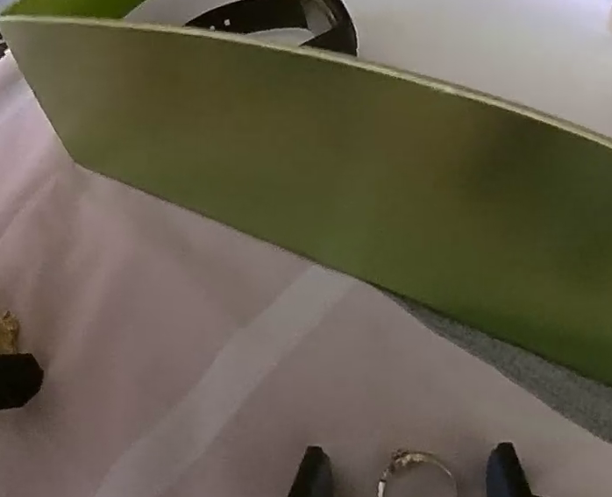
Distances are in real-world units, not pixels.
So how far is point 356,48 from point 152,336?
12.3 centimetres.
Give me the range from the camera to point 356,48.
19.2 centimetres.
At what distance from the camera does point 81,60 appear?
13.5 centimetres.
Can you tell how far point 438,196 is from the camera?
10.0 centimetres.
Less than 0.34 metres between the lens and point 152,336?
Yes.
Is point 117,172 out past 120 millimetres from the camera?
Yes.
